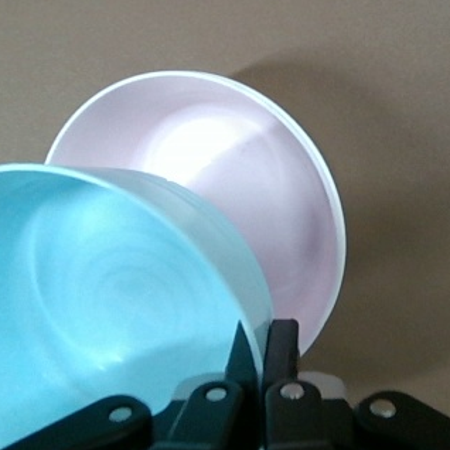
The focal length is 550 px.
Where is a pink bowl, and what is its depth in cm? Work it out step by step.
Pixel: (252, 184)
Edges: (104, 91), (342, 267)
Size in the image = sqrt((342 - 104)^2 + (267 - 91)^2) = 296 px
Actual size: about 11.0 cm
Depth = focal length * actual size / size in the image = 550 * 11.0 / 296 = 20.4 cm
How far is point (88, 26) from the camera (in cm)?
24.7
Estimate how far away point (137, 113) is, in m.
0.222
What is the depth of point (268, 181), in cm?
22.5
